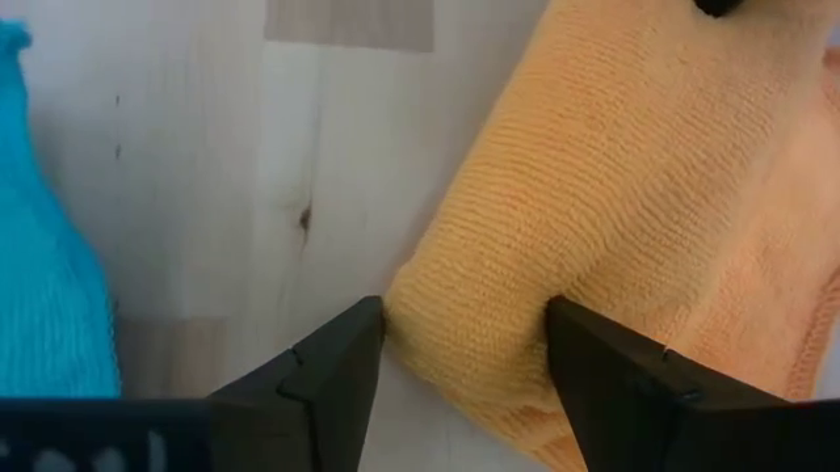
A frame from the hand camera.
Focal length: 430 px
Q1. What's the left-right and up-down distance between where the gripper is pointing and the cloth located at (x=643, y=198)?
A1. 44 mm to the right and 29 mm up in the gripper frame.

